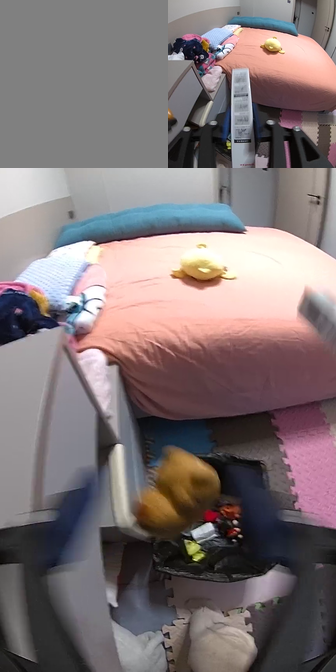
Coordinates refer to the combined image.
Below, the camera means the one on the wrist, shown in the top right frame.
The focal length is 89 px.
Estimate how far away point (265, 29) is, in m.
1.43
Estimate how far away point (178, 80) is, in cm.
26.9
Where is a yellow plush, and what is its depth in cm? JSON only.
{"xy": [272, 45], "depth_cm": 80.7}
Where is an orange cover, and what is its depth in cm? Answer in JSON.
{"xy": [285, 73], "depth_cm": 66.5}
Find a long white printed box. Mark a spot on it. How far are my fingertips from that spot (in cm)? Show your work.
Where the fingertips would meet: at (242, 108), depth ~ 12.9 cm
Long white printed box: at (242, 113), depth ~ 9.6 cm
Ahead = object depth - fingertip depth = 9.6 - 12.9 = -3.3 cm
Right of the fingertips ~ -0.1 cm
Down from the fingertips ~ -0.3 cm
Distance = sqrt(ahead**2 + right**2 + down**2) = sqrt((-3.3)**2 + (-0.1)**2 + (-0.3)**2) = 3.3 cm
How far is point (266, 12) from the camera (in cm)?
187.9
